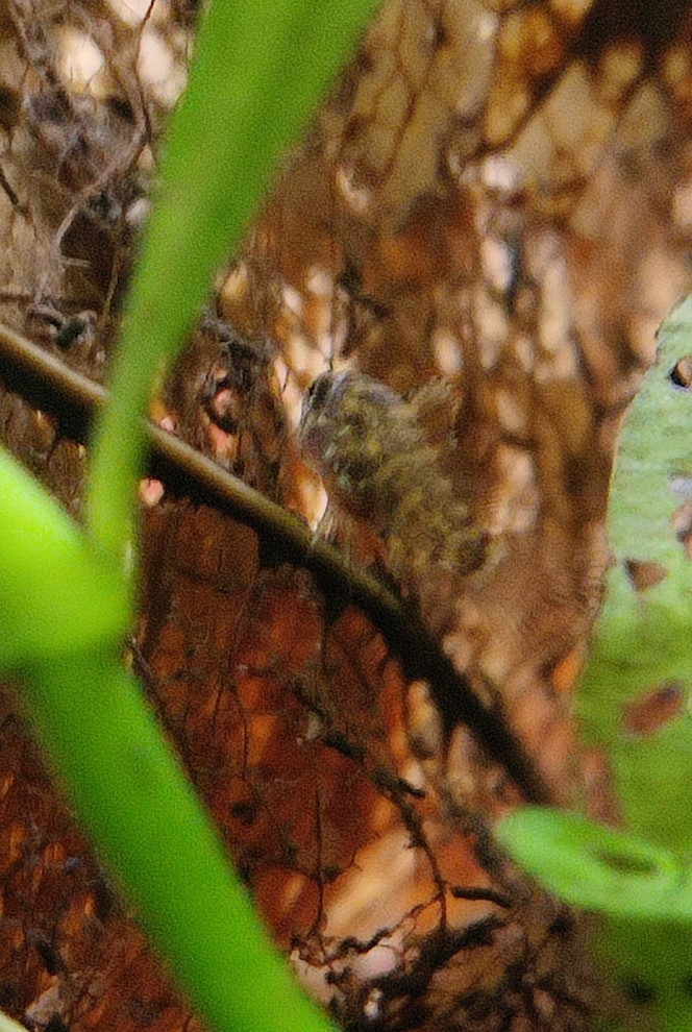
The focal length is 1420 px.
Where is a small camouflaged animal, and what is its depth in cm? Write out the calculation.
Location: (389, 476)
Edges: (318, 376), (462, 574)
Size in pixels = sqrt((462 - 318)**2 + (574 - 376)**2) = 245 px
Physical size ~ 1.8 cm
Distance = focal length * physical size / size in pixels = 1420 * 1.8 / 245 = 10.4 cm
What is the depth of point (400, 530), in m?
0.105
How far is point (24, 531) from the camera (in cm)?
5.6
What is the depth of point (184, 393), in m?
0.109
